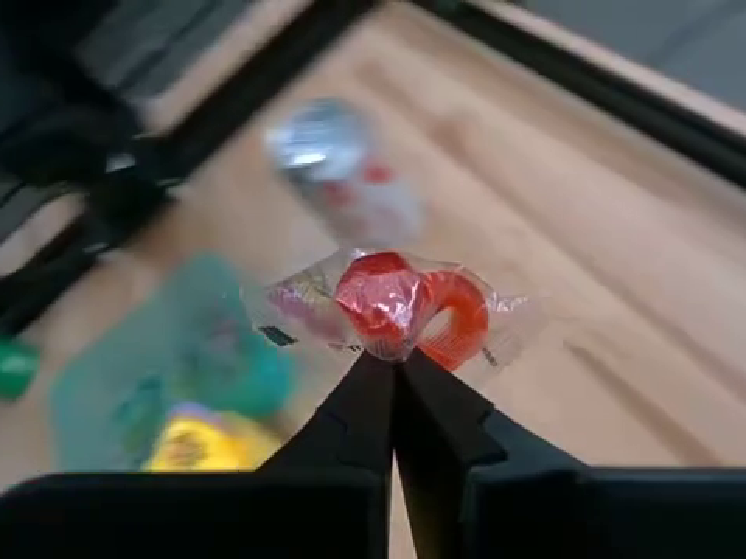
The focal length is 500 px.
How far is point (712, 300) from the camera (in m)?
0.283
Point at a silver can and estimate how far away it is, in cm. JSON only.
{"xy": [350, 187], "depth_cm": 31.6}
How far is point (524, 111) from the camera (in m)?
0.396
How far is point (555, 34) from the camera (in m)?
0.404
